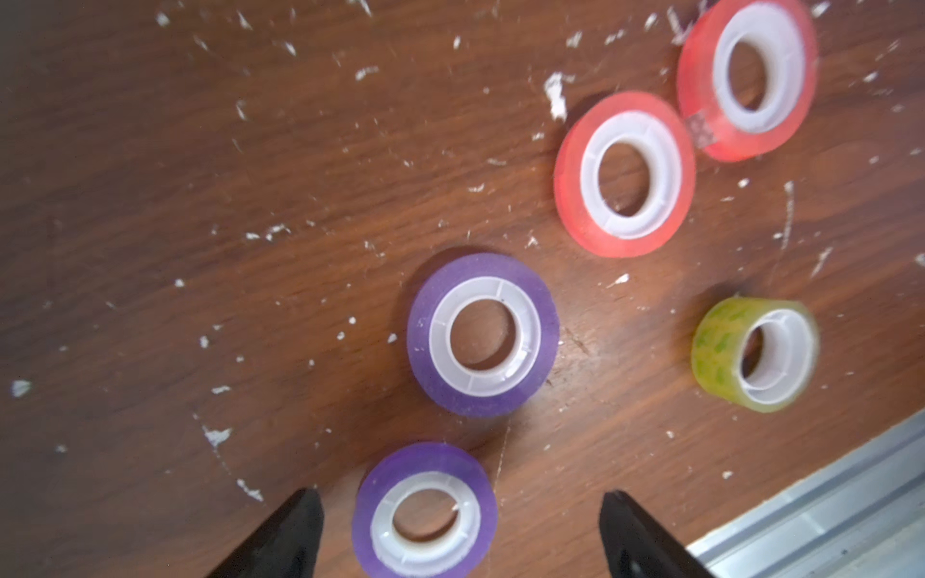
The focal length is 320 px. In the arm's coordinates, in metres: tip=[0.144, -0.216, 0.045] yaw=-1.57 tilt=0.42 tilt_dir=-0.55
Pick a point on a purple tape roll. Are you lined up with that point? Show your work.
Purple tape roll: at (425, 466)
Going straight down, the gripper lands at: (448, 448)
Gap right in the picture ≈ -0.009 m
Gap up in the picture ≈ -0.005 m
Picture right, in the arm's axes = (cos(yaw), sin(yaw)) = (cos(-1.57), sin(-1.57)) = (0.001, -1.000)
Picture up, in the arm's axes = (-sin(yaw), cos(yaw)) = (1.000, 0.001)
Move = gap right · picture right + gap up · picture up = -0.009 · (0.001, -1.000) + (-0.005) · (1.000, 0.001) = (-0.005, 0.009) m
Goal = tip + move = (0.144, -0.216) + (-0.005, 0.009) = (0.139, -0.207) m
Distance to move = √((-0.005)² + 0.009²) = 0.010 m
Lined up (within 0.02 m)? 0.010 < 0.02, so yes
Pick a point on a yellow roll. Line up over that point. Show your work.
Yellow roll: at (769, 390)
Going straight down, the gripper lands at: (448, 448)
Gap right in the picture ≈ 0.129 m
Gap up in the picture ≈ 0.016 m
Picture right, in the arm's axes = (cos(yaw), sin(yaw)) = (cos(-1.57), sin(-1.57)) = (0.001, -1.000)
Picture up, in the arm's axes = (-sin(yaw), cos(yaw)) = (1.000, 0.001)
Move = gap right · picture right + gap up · picture up = 0.129 · (0.001, -1.000) + 0.016 · (1.000, 0.001) = (0.016, -0.129) m
Goal = tip + move = (0.144, -0.216) + (0.016, -0.129) = (0.160, -0.345) m
Distance to move = √(0.016² + (-0.129)²) = 0.130 m
Lined up before moving (within 0.02 m)? 0.130 ≥ 0.02, so no
